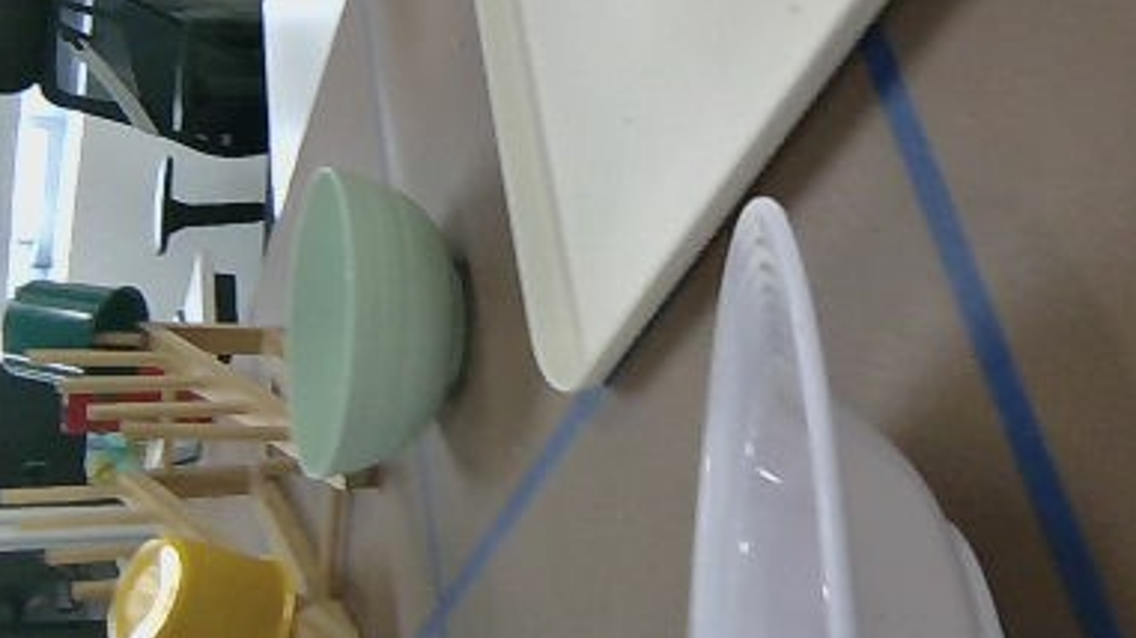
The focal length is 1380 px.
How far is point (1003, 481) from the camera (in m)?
0.273
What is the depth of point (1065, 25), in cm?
26.6
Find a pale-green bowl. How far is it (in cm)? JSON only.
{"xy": [374, 332], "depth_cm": 54.6}
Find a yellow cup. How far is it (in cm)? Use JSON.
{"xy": [195, 603], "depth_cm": 70.2}
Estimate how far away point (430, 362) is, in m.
0.568
